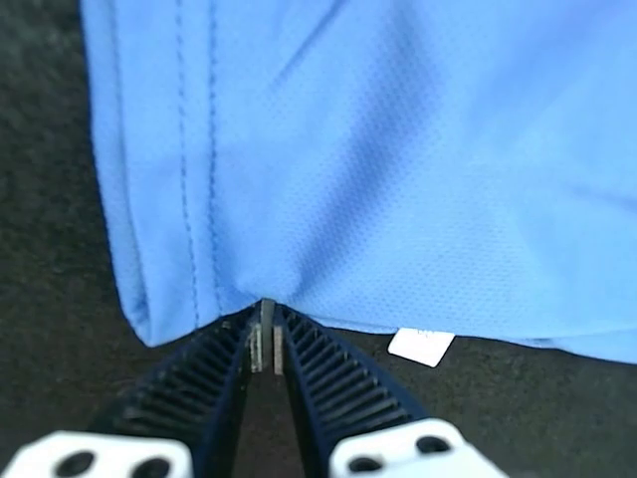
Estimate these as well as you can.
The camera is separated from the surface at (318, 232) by 12 centimetres.
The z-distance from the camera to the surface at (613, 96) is 12 centimetres.
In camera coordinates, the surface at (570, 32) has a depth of 11 centimetres.
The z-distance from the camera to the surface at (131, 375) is 13 centimetres.
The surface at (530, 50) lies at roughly 11 centimetres from the camera.
